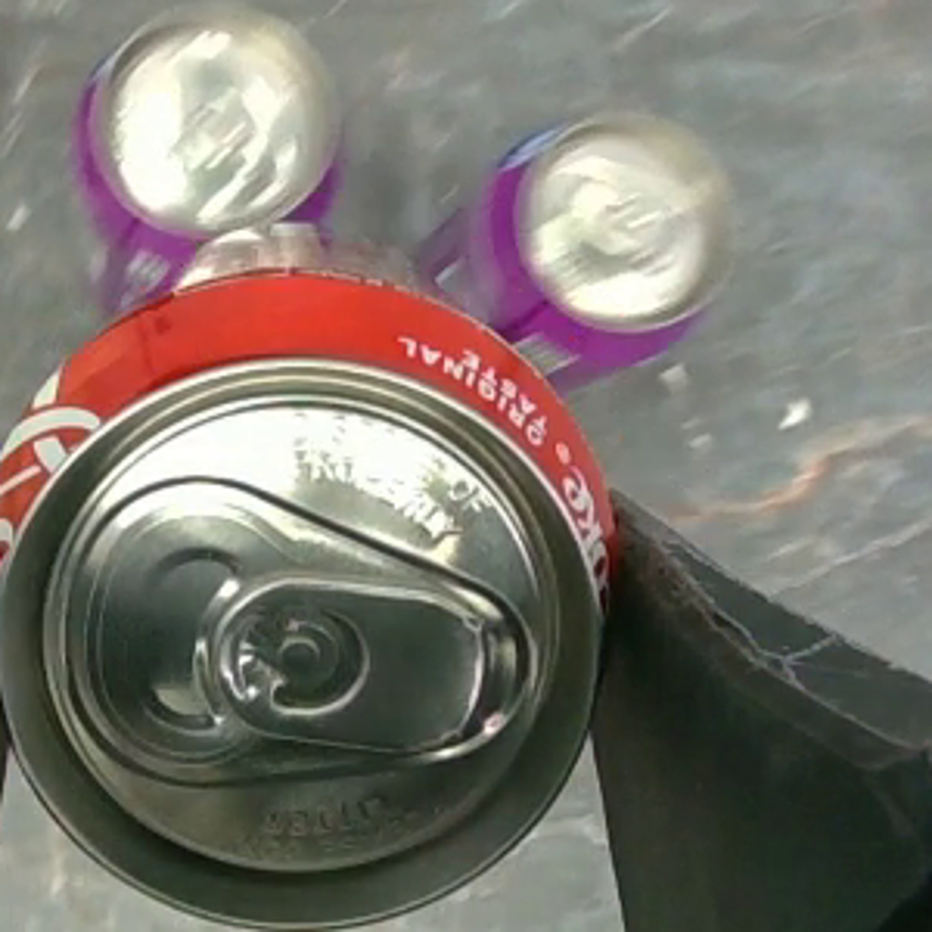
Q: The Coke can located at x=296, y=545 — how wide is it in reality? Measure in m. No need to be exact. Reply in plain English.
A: Width-wise, the Coke can located at x=296, y=545 comes in at 0.06 m.
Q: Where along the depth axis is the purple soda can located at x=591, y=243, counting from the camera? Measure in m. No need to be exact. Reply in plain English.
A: The scene depth at the purple soda can located at x=591, y=243 is 0.29 m.
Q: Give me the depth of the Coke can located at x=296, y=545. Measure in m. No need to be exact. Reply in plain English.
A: Measured from the camera, the Coke can located at x=296, y=545 is 0.11 m away.
